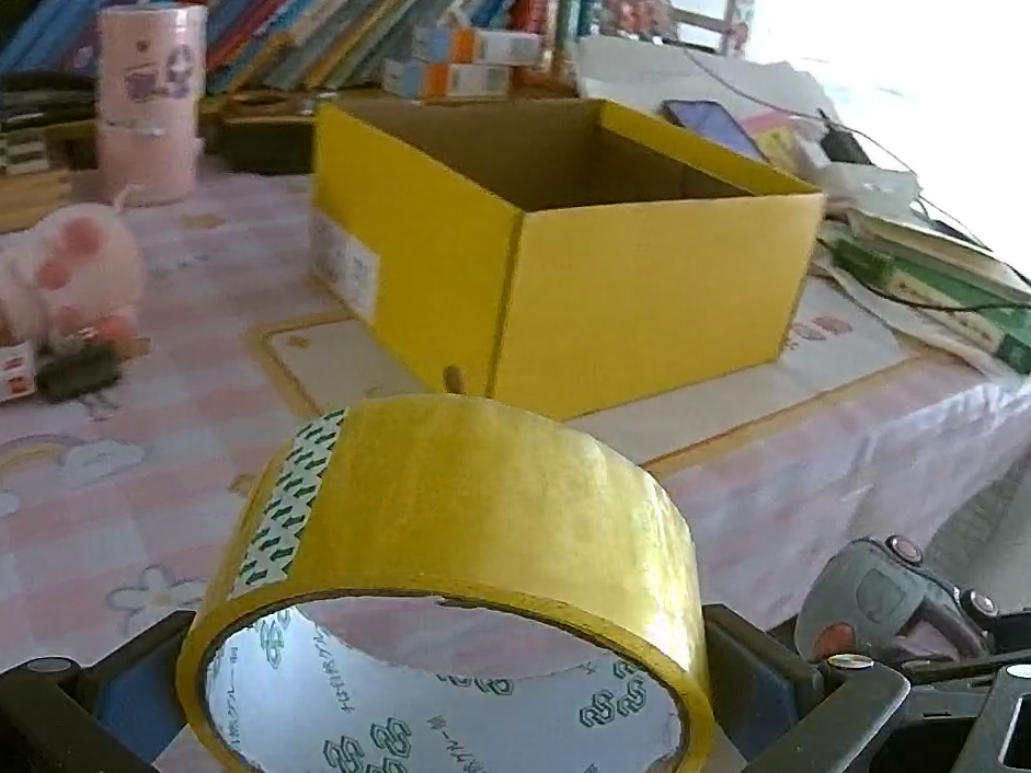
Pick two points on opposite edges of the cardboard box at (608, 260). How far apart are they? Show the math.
True size ≈ 31.1 cm
Endpoints: (312, 248), (806, 269)
Apparent size = √((806 - 312)² + (269 - 248)²) = 494 px
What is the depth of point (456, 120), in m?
0.530
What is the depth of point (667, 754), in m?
0.122
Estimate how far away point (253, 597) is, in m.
0.104
